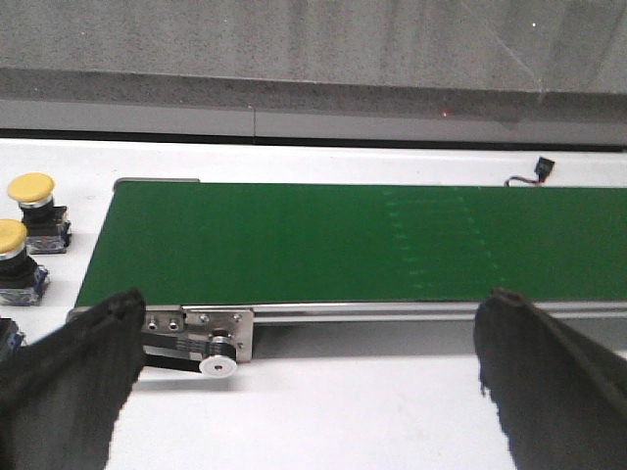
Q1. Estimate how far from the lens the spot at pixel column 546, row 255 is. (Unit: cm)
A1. 42.8 centimeters

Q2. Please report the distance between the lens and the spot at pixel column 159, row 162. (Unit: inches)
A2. 23.6 inches

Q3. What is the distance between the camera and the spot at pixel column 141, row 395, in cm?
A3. 37.1 centimeters

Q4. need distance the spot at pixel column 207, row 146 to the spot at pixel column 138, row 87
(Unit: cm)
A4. 10.9 centimeters

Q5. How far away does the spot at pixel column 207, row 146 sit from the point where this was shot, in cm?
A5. 63.6 centimeters

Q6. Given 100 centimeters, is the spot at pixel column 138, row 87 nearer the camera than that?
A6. yes

